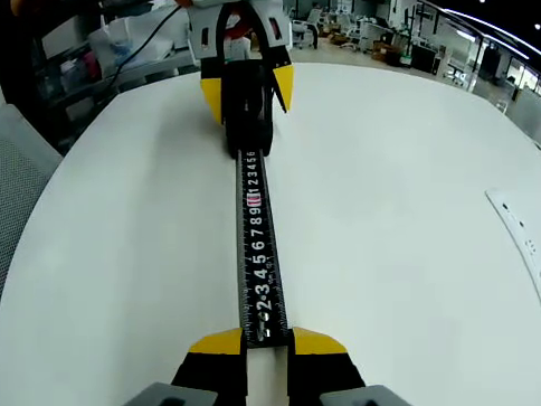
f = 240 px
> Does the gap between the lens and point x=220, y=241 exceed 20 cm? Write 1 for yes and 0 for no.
0
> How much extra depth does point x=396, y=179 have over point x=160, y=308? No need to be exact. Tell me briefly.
Something like 8 cm.
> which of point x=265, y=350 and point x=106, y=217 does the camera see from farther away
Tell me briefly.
Point x=106, y=217 sits farther back.
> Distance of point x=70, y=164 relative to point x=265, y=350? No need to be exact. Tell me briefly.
I get 35 cm.
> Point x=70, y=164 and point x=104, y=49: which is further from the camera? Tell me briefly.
Point x=104, y=49, it's more distant.
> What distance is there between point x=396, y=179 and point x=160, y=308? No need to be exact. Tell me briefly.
I get 23 cm.
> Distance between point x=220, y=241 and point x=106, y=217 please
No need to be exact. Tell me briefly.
My estimate is 12 cm.
